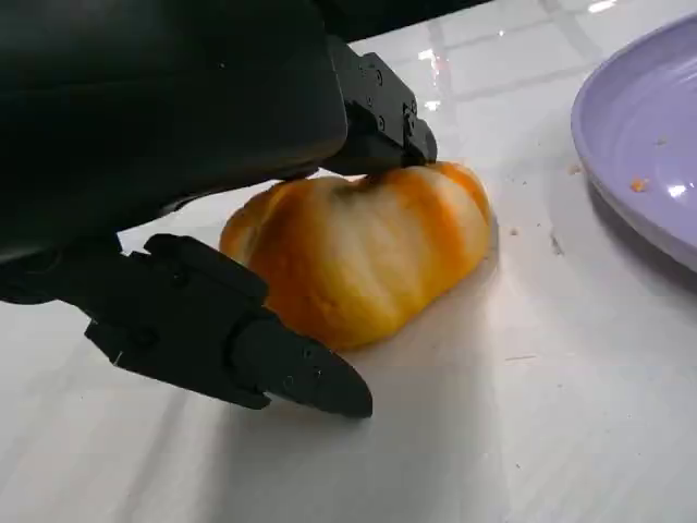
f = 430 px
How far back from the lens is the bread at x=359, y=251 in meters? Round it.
0.13 m

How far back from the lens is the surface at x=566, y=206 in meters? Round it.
0.17 m

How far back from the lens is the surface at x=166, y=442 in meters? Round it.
0.15 m

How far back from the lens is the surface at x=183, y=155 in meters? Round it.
0.06 m

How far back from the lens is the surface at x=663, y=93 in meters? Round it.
0.19 m

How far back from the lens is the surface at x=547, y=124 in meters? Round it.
0.21 m

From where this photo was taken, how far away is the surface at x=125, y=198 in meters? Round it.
0.06 m

